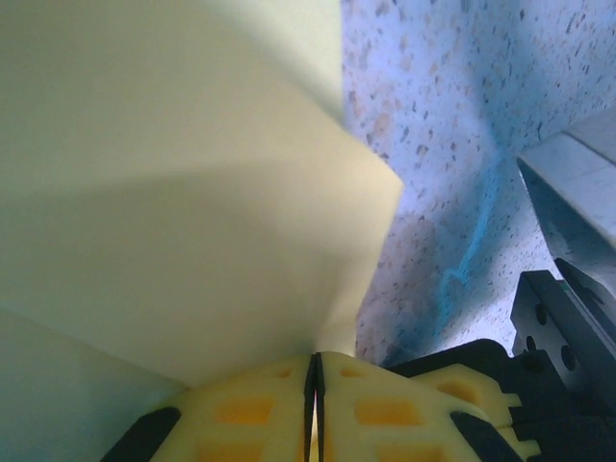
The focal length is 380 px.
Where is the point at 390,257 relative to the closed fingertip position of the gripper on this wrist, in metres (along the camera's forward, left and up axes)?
(0.008, -0.021, 0.027)

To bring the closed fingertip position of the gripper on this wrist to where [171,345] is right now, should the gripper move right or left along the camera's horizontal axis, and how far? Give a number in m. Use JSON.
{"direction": "left", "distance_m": 0.025}

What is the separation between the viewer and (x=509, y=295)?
19.3 centimetres

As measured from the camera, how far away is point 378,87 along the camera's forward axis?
72mm

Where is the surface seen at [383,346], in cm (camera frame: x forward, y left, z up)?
(12.0, -2.4, -3.7)

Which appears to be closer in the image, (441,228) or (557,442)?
(557,442)

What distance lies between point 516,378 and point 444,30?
0.090 m

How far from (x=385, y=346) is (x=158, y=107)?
10.0cm

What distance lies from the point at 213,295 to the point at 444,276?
89 millimetres

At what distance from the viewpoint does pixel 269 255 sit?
72mm

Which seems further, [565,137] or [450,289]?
[450,289]

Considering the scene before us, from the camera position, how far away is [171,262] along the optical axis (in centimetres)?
5.9

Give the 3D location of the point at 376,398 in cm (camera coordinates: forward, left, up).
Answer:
(6.8, -1.3, -3.1)

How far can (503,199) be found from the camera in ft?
0.450

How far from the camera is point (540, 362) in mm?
103

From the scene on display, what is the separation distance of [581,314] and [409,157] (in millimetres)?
71

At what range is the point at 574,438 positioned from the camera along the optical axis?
0.084 m

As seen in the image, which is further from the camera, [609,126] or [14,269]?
[609,126]

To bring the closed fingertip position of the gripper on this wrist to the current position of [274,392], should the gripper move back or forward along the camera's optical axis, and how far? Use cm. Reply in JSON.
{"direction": "back", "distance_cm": 2.5}

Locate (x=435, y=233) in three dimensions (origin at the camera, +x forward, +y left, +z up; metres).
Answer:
(0.112, -0.038, -0.001)

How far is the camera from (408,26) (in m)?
0.071

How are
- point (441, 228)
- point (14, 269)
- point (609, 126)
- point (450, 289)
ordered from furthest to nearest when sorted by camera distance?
point (450, 289) → point (441, 228) → point (609, 126) → point (14, 269)

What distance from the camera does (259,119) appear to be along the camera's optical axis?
0.058 m

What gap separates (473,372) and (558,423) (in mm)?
22

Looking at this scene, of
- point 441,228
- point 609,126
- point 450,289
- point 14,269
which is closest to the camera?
point 14,269

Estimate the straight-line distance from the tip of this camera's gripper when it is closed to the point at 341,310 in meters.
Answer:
0.016

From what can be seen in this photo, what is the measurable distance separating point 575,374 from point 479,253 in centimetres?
5.3
